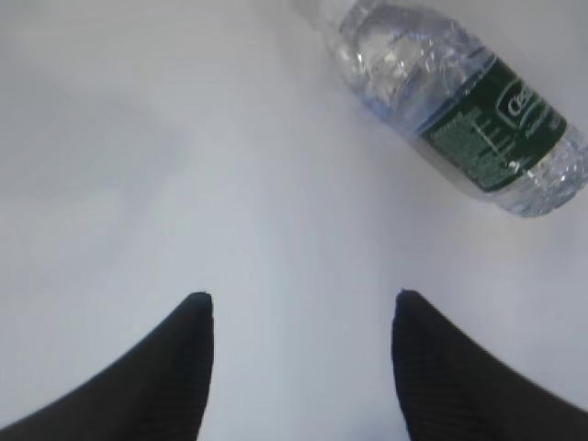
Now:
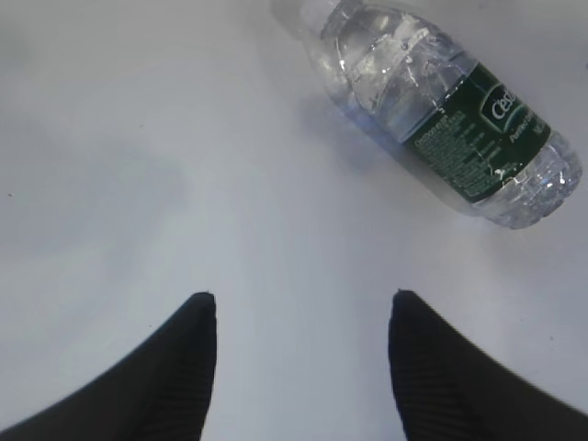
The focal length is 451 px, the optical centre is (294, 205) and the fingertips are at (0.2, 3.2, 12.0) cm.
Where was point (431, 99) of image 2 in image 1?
[449, 92]
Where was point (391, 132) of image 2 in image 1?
[407, 123]
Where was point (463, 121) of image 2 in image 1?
[479, 117]
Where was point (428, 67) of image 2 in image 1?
[447, 62]
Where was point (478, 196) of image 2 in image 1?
[492, 187]
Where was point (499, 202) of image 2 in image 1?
[512, 193]
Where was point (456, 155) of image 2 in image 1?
[471, 149]
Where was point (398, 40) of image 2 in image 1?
[418, 36]
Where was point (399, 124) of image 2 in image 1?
[415, 114]
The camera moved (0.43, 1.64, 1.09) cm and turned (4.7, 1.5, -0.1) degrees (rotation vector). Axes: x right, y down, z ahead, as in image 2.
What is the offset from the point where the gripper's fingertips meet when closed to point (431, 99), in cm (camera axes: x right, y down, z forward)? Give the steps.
In image 1: (449, 92)
Lens distortion: small
Without the rotation = (449, 92) rotated by (-4.7, -1.5, 0.1) degrees = (434, 132)
Shift in y = 132 − 99 = 33 px
Pixels from centre = 132 − 205 = -73 px
Depth = (focal length × move down − pixels from centre × move ahead) ÷ shift = (451 × 1.64 − (-73) × 1.09) ÷ 33 = (739.64 − (-79.57)) ÷ 33 = 819.21 ÷ 33 = 24.8 cm
Right of the camera = (x − centre x) × depth ÷ focal length = (431 − 294) × 24.8 ÷ 451 = 7.5 cm
Down from the camera = (y − centre y) × depth ÷ focal length = (99 − 205) × 24.8 ÷ 451 = -5.8 cm
From the fingertips = (right, down, depth) − fingertips = (7.5, -5.8, 24.8) − (0.2, 3.2, 12.0) = (7.3, -9.0, 12.8) cm
Is that point where the fingertips would close? no
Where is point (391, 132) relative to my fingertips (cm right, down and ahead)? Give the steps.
In image 1: (407, 123)
Lens distortion: small
Without the rotation = (407, 123) rotated by (-4.7, -1.5, 0.1) degrees = (393, 161)
Shift in y = 161 − 132 = 29 px
Pixels from centre = 161 − 205 = -44 px
Depth = (focal length × move down − pixels from centre × move ahead) ÷ shift = (451 × 1.64 − (-44) × 1.09) ÷ 29 = (739.64 − (-47.96)) ÷ 29 = 787.6 ÷ 29 = 27.2 cm
Right of the camera = (x − centre x) × depth ÷ focal length = (391 − 294) × 27.2 ÷ 451 = 5.9 cm
Down from the camera = (y − centre y) × depth ÷ focal length = (132 − 205) × 27.2 ÷ 451 = -4.4 cm
From the fingertips = (right, down, depth) − fingertips = (5.9, -4.4, 27.2) − (0.2, 3.2, 12.0) = (5.7, -7.6, 15.2) cm
Is that point where the fingertips would close? no
